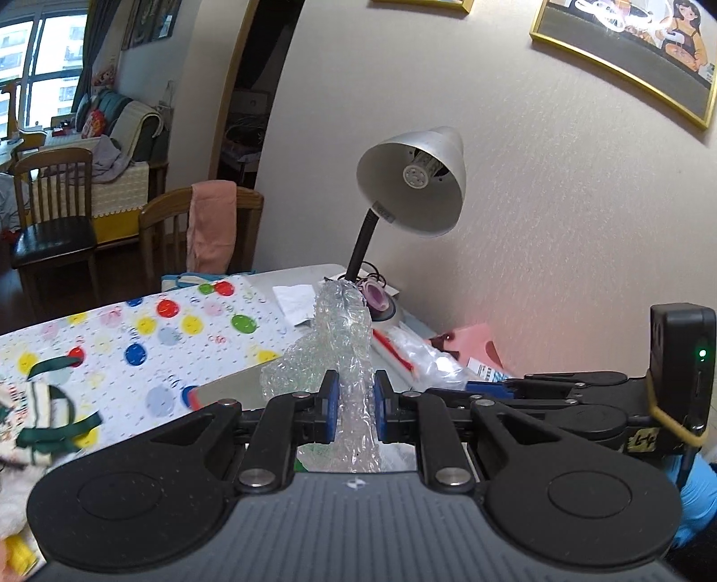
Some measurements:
Query: Pixel 159,83 and the polka-dot tablecloth @ 148,340: which is further from the camera?
Result: Pixel 159,83.
Query: Pixel 130,55 and pixel 532,439: which is further from the camera?
Result: Pixel 130,55.
Query: Pixel 203,343 and pixel 97,424: which is further from the camera?
Result: Pixel 203,343.
Query: Pixel 159,422 and pixel 573,94: which is further from the camera?
Result: Pixel 573,94.
